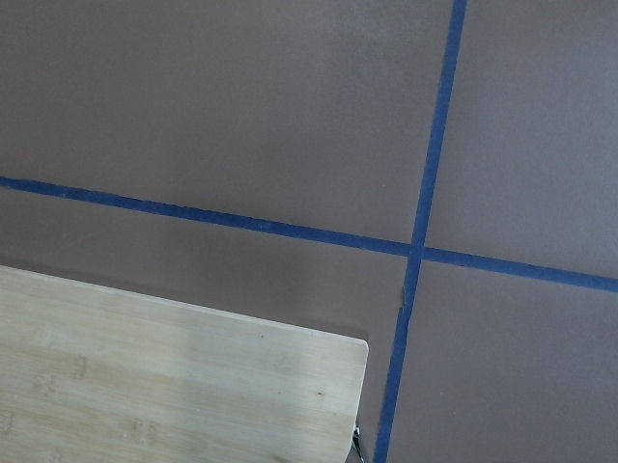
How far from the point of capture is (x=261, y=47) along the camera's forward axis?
356 millimetres

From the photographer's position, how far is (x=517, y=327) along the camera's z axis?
341 mm

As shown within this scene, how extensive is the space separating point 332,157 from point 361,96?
5.3 cm

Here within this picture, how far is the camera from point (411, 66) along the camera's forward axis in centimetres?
34.8

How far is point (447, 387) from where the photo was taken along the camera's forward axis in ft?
1.127

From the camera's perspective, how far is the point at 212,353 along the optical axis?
1.117ft

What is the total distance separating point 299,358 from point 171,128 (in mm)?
208

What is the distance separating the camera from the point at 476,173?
1.129 ft

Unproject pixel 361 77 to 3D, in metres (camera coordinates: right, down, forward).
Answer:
(0.040, -0.120, 0.351)

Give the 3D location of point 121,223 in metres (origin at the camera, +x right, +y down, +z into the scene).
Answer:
(-0.153, -0.005, 0.361)

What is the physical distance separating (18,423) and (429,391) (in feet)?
1.051

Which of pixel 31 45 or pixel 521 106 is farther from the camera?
pixel 31 45

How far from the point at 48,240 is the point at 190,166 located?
0.132 m

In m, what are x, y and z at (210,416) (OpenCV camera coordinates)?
(-0.075, 0.142, 0.339)

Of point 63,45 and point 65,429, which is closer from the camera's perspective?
point 65,429

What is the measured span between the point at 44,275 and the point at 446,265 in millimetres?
318

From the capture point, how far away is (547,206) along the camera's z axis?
34.1cm

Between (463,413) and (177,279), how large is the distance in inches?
9.69

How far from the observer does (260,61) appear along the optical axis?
35.6 centimetres

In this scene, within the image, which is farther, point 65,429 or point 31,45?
point 31,45

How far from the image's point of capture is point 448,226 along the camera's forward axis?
0.345 meters
